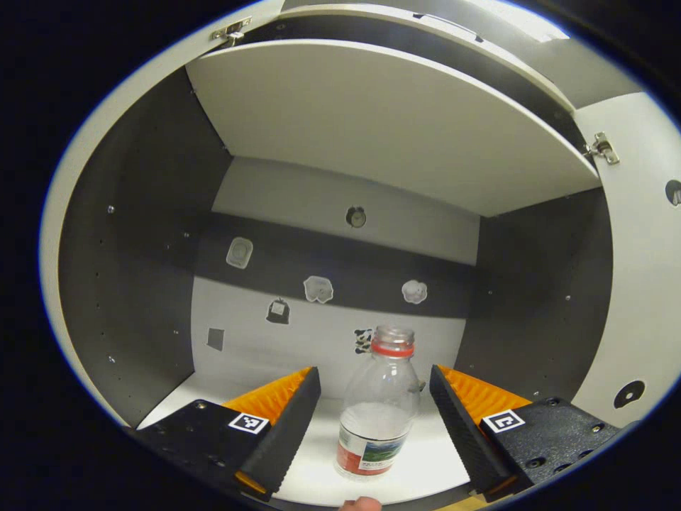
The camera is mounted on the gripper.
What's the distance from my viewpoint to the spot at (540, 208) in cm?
23.6

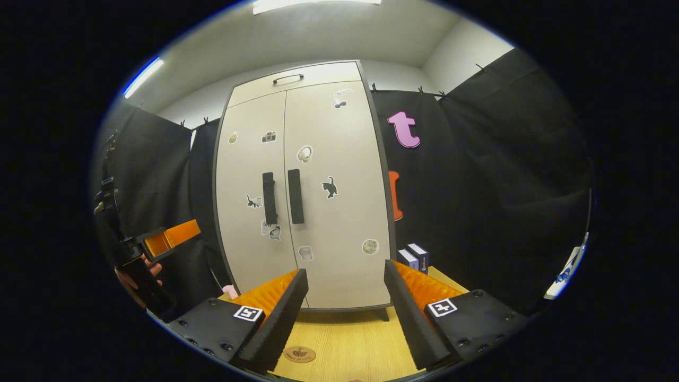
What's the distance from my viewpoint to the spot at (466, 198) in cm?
92.0

